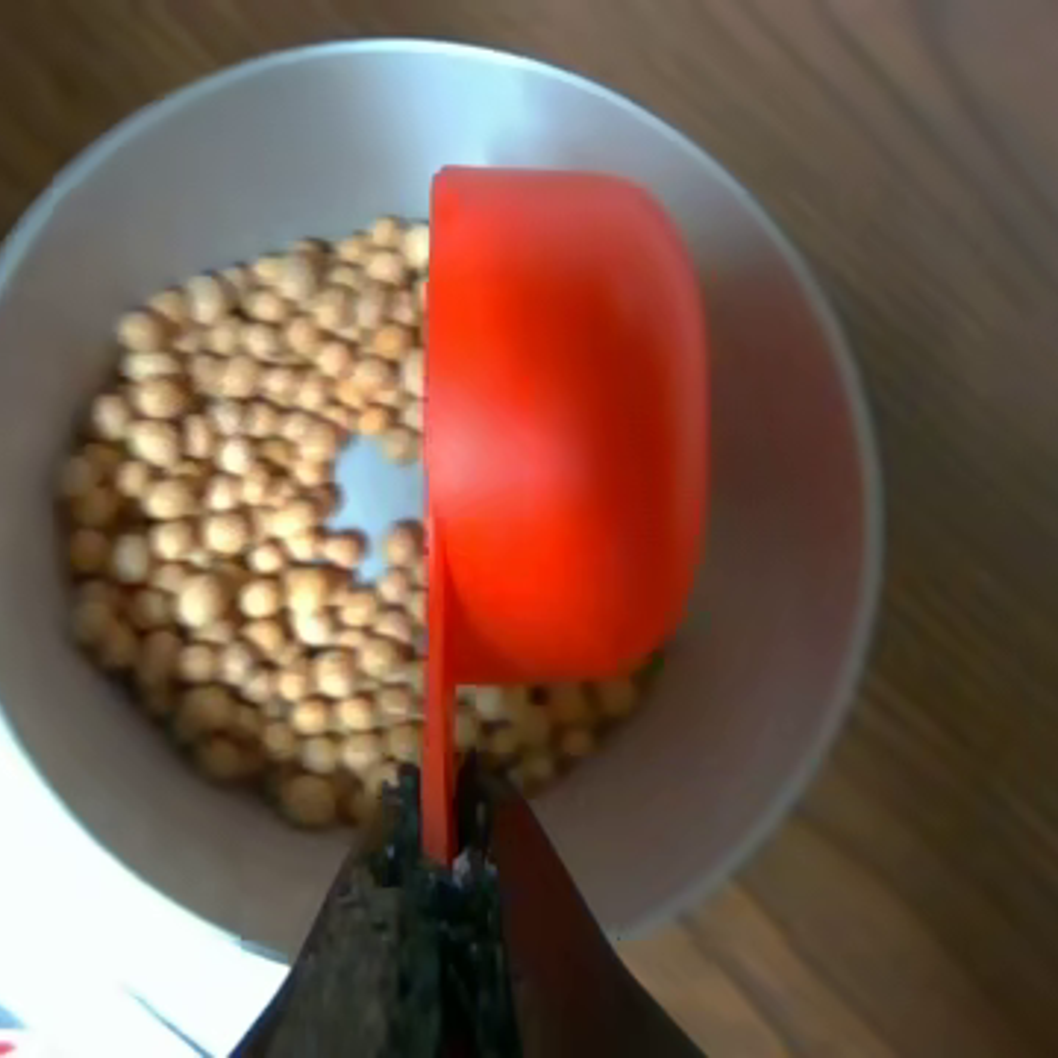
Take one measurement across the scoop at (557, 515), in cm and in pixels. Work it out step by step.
Actual size ~ 2.8 cm
Opposite edges: (426, 515), (702, 517)
Size in the image = sqrt((702 - 426)**2 + (517 - 515)**2) = 276 px
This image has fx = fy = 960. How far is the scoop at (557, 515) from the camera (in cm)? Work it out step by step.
Distance from the camera = focal length * actual size / size in the image = 960 * 2.8 / 276 = 9.7 cm
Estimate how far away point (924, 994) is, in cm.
21.1
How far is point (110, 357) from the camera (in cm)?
14.5
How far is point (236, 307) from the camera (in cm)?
15.1
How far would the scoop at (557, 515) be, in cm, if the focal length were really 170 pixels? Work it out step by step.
Distance from the camera = focal length * actual size / size in the image = 170 * 2.8 / 276 = 1.7 cm
